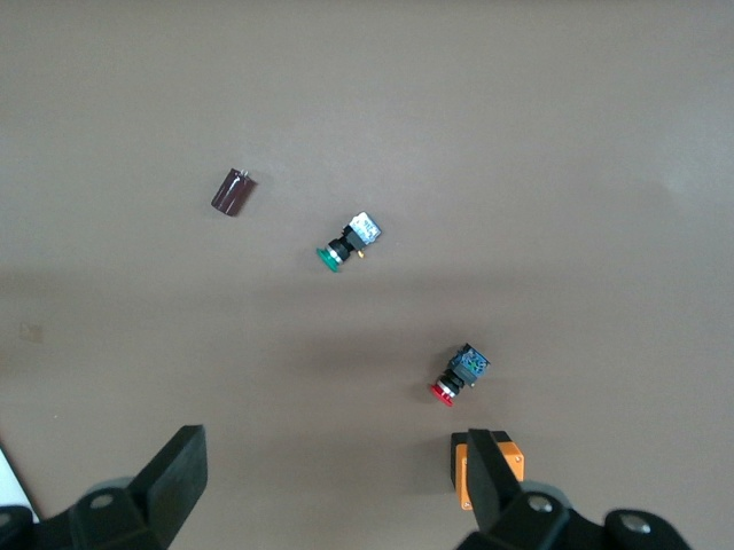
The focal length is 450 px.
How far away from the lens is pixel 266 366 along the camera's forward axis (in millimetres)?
578

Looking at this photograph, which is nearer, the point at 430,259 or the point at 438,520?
the point at 430,259

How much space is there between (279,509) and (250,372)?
199 mm

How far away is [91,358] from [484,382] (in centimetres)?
51.5

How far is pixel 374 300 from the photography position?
571 millimetres

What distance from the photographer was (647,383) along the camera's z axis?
597 millimetres

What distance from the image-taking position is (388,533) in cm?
61.6

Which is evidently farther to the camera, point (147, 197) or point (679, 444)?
point (679, 444)

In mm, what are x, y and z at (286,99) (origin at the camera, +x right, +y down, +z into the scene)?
(-101, -214, 533)

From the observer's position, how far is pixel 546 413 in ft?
1.964

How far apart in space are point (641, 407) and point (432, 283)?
339 millimetres

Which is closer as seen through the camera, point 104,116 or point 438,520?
point 104,116

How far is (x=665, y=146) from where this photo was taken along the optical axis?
55.5cm

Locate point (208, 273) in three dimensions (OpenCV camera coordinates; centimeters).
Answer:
(-20.4, -0.4, 55.9)

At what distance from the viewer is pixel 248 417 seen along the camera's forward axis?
0.587 metres

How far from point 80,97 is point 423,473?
64.6 cm

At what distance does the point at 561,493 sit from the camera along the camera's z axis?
2.016 ft

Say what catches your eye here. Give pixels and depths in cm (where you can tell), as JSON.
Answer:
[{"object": "green-capped switch", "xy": [346, 241], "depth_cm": 53.6}, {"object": "red-capped switch", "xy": [459, 376], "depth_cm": 56.1}, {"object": "dark cylinder", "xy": [232, 190], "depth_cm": 52.1}, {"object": "orange box", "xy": [513, 460]}]
